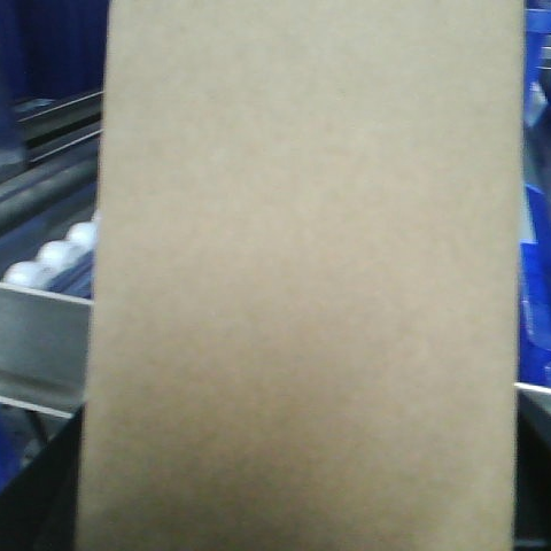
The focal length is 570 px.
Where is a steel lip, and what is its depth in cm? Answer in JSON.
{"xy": [4, 332], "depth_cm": 36.3}
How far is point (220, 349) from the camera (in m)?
0.08
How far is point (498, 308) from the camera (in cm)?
7.8
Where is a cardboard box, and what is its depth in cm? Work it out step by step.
Location: (302, 288)
Opposite edges: (96, 270), (517, 280)
Apparent size = √((517 − 96)² + (280 − 270)²) = 421 px
True size ≈ 5.8 cm
Distance = focal length × true size ÷ apparent size = 570 × 5.8 ÷ 421 = 7.9 cm
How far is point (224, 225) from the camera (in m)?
0.08
